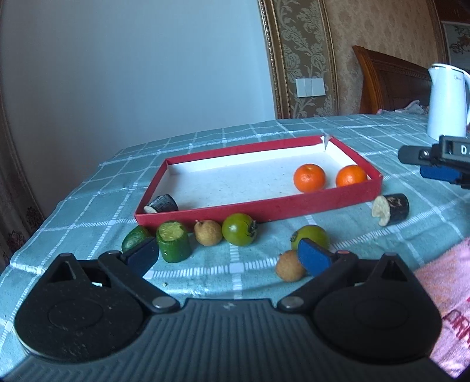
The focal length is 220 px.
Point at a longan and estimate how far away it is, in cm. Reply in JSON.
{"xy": [208, 233], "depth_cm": 21.6}
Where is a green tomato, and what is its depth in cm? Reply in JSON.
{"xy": [239, 229], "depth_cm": 20.5}
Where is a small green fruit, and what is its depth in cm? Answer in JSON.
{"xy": [134, 236], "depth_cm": 21.6}
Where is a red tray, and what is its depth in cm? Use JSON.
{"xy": [264, 205], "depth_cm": 23.1}
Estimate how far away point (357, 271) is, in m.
0.08
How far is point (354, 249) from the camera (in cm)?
18.2
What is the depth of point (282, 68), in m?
0.84
